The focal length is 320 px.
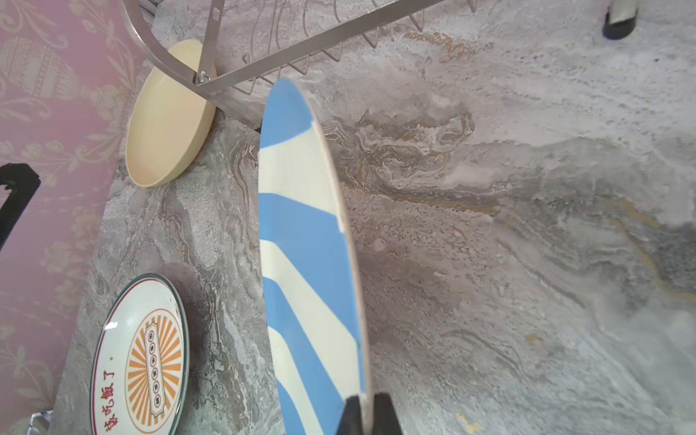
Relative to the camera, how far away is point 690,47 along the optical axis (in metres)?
0.170

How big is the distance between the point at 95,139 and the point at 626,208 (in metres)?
0.782

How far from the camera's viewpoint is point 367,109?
29.1cm

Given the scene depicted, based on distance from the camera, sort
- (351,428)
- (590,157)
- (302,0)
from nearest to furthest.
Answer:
(351,428) < (590,157) < (302,0)

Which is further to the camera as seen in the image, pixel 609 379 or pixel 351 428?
pixel 609 379

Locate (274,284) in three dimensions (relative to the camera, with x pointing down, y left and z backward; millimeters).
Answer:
(36, 41, -181)

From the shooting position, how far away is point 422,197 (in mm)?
241

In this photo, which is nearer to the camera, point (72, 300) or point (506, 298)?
point (506, 298)

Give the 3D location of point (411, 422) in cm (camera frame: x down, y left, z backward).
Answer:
(12.9, -4.3, -20.7)

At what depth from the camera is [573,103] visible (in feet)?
0.646

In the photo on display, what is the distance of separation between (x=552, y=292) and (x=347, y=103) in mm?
224

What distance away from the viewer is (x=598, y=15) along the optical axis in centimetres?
20.0

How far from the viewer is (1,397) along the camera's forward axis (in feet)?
1.729

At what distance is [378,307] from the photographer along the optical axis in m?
0.240

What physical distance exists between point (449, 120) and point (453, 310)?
13.2 centimetres

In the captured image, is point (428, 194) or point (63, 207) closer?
point (428, 194)

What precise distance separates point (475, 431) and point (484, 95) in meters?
0.212

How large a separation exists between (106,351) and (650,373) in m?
0.542

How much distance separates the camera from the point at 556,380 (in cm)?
16.9

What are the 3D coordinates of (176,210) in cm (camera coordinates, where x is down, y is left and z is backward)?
(-0.8, 22.4, -43.7)

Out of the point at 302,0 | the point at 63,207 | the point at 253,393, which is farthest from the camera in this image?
the point at 63,207

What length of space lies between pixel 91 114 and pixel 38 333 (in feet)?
1.211

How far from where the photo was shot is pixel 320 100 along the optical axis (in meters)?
0.329
